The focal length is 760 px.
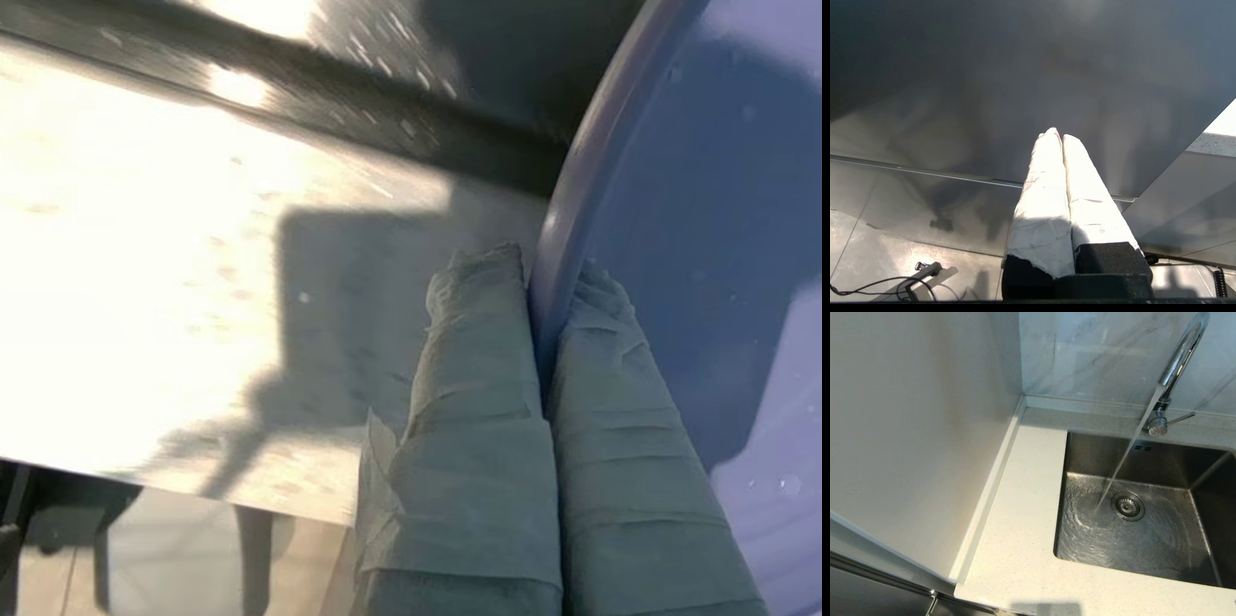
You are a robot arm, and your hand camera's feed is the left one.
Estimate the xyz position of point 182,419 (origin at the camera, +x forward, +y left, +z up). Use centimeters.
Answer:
(20.4, 6.0, -2.9)

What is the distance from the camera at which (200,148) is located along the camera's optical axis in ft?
0.61

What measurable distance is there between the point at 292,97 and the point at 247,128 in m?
0.01

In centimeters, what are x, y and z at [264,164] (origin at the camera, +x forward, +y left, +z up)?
(18.9, 3.6, 3.5)

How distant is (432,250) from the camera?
19.8cm

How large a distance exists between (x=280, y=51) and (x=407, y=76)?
3.2 cm

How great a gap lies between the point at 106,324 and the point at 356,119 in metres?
0.08

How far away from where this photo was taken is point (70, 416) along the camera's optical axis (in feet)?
0.66

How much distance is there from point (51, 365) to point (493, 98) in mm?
133

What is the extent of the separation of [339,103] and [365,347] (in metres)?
0.06

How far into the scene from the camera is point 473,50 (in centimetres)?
19.9

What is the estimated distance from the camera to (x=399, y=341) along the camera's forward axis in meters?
0.20

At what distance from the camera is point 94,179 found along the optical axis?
18.7cm

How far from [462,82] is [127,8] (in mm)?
84

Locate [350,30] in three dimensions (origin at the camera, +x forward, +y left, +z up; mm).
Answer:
(194, 15, 70)

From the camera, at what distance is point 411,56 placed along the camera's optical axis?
198 mm

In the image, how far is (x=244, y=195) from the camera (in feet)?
0.63

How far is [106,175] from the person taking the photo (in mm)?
187
